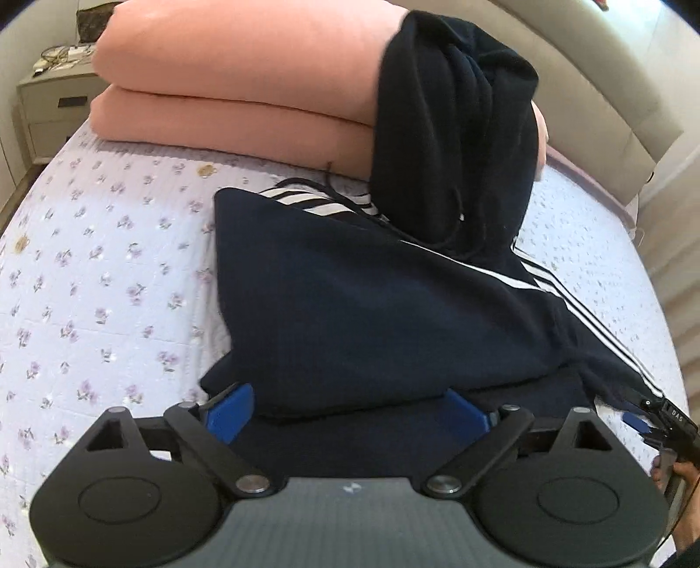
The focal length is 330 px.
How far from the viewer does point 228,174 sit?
31.3 centimetres

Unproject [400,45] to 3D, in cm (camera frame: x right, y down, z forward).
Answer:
(4.9, -27.6, 25.2)

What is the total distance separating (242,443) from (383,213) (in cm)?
27.1

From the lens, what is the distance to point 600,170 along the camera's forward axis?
3.080 ft

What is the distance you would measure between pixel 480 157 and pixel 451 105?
7.0 centimetres

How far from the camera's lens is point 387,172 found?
1.033 feet

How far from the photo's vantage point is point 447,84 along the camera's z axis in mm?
272

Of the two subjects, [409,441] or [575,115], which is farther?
[575,115]

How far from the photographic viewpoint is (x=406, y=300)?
30.5cm

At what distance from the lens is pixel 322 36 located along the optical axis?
238 mm

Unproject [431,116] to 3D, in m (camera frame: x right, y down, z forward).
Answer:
(0.081, -0.200, 0.284)

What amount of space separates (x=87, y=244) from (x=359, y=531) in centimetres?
30.8

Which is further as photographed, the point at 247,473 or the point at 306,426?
the point at 306,426

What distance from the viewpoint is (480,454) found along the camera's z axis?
70mm

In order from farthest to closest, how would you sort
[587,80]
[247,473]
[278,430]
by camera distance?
[587,80] > [278,430] > [247,473]

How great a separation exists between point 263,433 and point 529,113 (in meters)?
0.444

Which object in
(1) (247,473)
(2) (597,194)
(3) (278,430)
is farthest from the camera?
(2) (597,194)

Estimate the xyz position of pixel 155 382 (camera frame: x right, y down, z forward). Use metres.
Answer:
(-0.142, 0.051, 0.201)

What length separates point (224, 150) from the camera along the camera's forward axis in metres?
0.317

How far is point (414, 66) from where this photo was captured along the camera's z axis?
254mm

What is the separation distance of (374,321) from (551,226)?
0.565 m

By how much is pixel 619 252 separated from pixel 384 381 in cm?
108.1

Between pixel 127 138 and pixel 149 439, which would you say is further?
pixel 127 138
